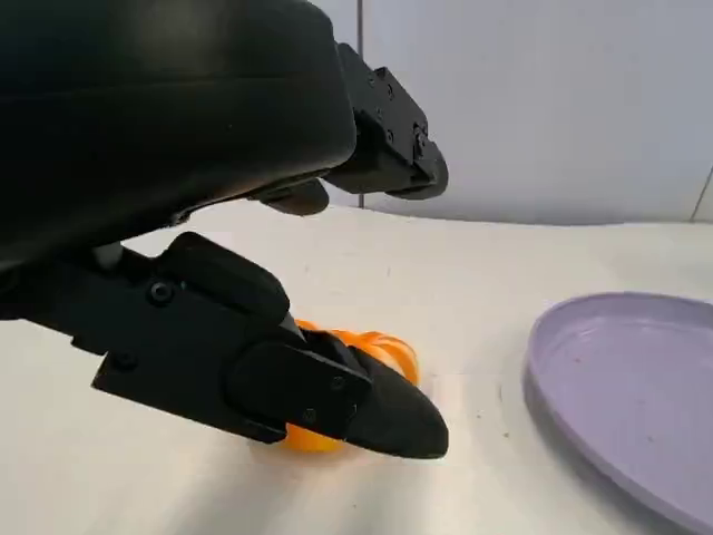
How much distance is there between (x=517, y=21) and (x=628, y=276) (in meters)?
0.287

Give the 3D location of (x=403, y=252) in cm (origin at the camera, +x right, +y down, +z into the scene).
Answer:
(4.5, -1.8, 47.7)

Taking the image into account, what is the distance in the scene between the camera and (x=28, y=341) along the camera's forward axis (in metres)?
0.346

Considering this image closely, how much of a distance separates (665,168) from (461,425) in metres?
0.444

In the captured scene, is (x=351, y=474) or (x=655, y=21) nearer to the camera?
(x=351, y=474)

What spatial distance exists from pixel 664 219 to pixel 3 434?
681 mm

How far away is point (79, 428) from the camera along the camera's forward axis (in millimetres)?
265

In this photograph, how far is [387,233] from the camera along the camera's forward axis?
52.4cm

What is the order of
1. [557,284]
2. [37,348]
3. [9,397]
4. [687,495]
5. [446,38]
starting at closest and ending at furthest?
[687,495] → [9,397] → [37,348] → [557,284] → [446,38]

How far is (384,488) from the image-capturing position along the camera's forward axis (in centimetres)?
22.7

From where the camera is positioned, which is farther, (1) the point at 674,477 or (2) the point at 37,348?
(2) the point at 37,348

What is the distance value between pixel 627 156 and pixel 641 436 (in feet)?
1.250

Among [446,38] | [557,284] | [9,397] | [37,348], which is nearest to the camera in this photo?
[9,397]

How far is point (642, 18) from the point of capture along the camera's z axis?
1.428 ft

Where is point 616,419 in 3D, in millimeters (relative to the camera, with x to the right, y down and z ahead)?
(152, 90, 260)

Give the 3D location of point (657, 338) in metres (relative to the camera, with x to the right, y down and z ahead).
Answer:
(0.216, 0.051, 0.318)

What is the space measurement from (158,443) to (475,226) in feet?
1.347

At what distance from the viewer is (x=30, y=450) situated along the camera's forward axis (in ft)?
0.821

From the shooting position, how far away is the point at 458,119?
20.41 inches

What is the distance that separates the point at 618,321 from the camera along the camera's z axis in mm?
332

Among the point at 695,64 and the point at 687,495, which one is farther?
the point at 695,64

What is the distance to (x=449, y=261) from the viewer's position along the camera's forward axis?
0.459 metres

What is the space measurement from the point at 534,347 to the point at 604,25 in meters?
0.363
